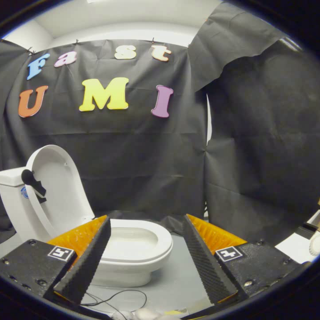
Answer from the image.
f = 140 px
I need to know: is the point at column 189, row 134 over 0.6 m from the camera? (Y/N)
Y
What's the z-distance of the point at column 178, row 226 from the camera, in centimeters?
115.4
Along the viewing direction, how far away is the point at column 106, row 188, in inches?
43.7
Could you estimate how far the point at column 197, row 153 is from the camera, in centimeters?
110.1
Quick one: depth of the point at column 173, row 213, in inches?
47.5
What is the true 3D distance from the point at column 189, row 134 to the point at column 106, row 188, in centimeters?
83.9
